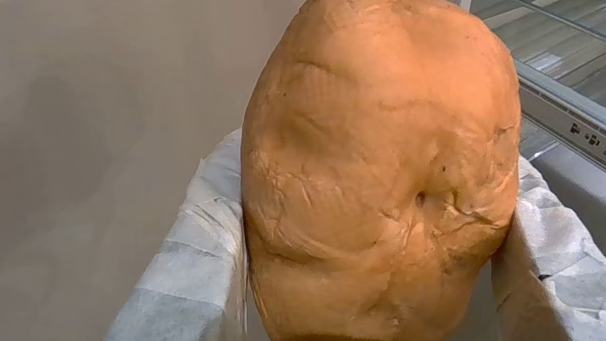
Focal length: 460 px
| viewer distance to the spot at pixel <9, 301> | 348 mm |
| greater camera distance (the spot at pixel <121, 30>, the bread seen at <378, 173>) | the spot at pixel <121, 30> |
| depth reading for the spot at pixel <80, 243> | 353 mm |
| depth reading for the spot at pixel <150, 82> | 317 mm |
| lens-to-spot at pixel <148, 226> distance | 378 mm |
